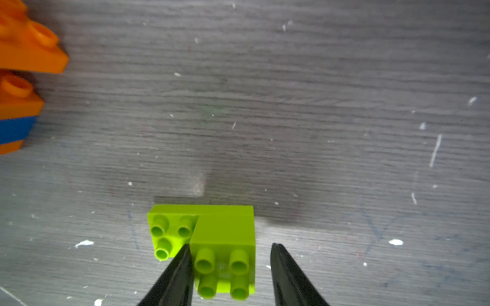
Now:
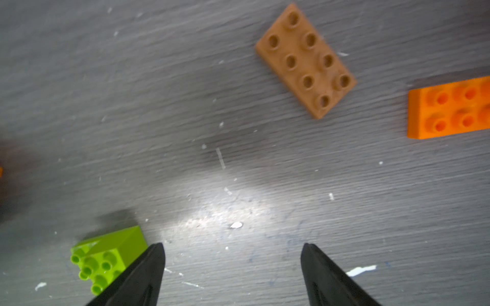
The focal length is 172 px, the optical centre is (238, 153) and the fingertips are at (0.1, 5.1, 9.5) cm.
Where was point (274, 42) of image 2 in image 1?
out of view
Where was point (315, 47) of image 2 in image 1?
out of view
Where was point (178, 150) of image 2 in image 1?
[379, 119]
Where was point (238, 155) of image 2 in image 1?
[463, 155]
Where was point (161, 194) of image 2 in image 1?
[317, 176]
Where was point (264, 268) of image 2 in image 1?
[396, 296]
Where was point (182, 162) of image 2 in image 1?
[375, 139]
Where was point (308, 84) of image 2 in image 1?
out of view
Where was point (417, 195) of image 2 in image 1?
out of view
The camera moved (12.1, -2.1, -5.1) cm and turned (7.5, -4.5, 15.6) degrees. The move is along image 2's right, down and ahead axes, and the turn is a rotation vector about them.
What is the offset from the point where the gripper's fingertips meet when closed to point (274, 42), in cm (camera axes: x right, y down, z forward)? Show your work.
In image 1: out of view, so can't triangulate
Depth ≈ 10.8 cm
Right of the camera ≈ 2.2 cm
Down from the camera ≈ -6.6 cm
From the fingertips = (right, down, depth) - fingertips = (2.2, -6.6, 10.8) - (0.1, 5.1, 9.5) = (2.1, -11.7, 1.3) cm
Between the fingers? no
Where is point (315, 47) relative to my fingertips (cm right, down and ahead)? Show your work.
In image 1: out of view, so can't triangulate
Depth ≈ 10.6 cm
Right of the camera ≈ 4.8 cm
Down from the camera ≈ -6.1 cm
From the fingertips = (right, down, depth) - fingertips = (4.8, -6.1, 10.6) - (0.1, 5.1, 9.5) = (4.7, -11.2, 1.1) cm
Between the fingers? no
